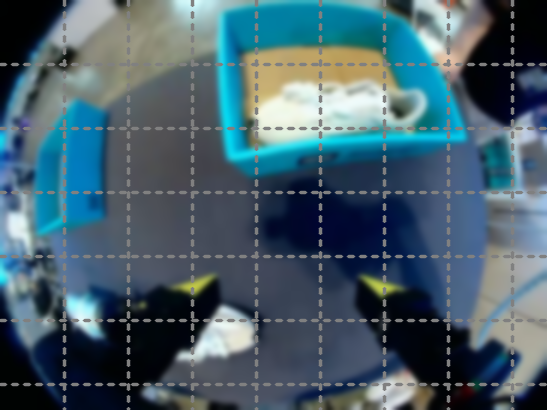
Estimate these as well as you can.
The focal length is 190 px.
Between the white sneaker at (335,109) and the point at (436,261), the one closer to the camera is the white sneaker at (335,109).
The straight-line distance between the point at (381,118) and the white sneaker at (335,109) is 2.6 inches.
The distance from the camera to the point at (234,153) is 7.6 inches.
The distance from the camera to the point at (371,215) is 12.7 inches.
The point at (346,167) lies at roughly 12.7 inches from the camera.
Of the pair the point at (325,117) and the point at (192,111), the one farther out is the point at (192,111).
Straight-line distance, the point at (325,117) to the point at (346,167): 4.7 inches.
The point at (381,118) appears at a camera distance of 8.3 inches.
